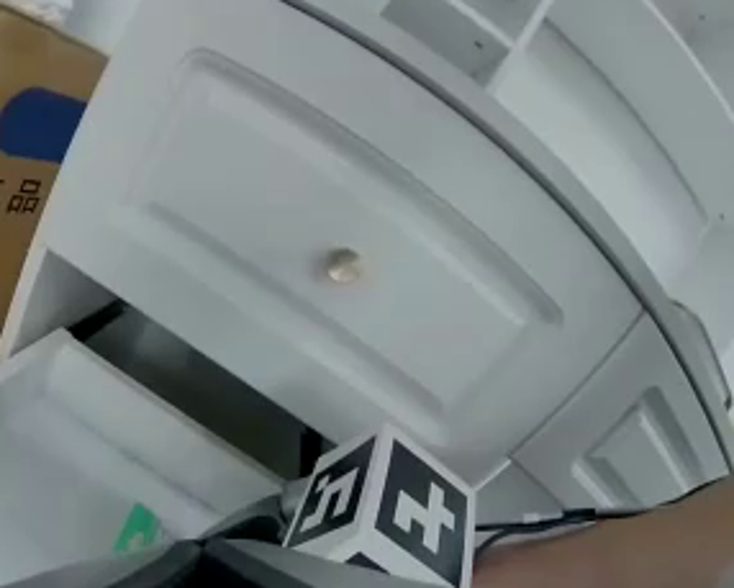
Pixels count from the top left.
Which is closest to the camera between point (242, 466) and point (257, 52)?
point (257, 52)
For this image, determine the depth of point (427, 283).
around 25.7 centimetres
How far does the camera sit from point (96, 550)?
around 21.1 centimetres
